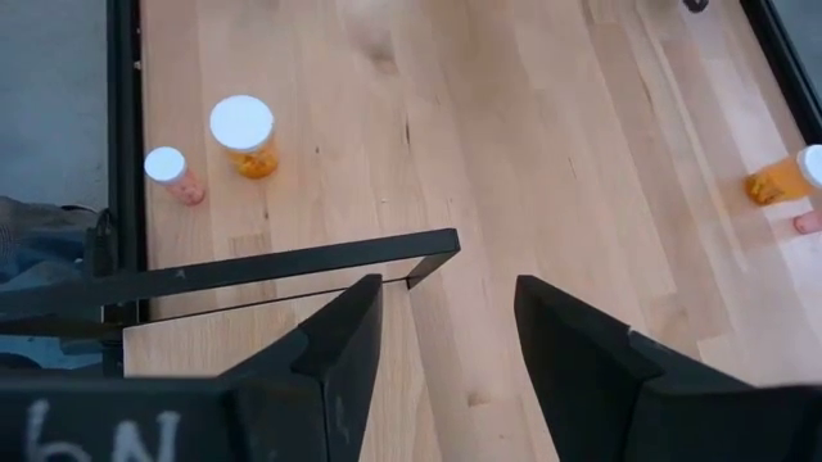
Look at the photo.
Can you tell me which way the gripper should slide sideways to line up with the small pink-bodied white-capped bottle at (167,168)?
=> left
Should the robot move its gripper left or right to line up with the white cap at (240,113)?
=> left
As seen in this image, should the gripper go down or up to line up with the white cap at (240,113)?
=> up
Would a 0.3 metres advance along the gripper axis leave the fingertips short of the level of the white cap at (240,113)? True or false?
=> false
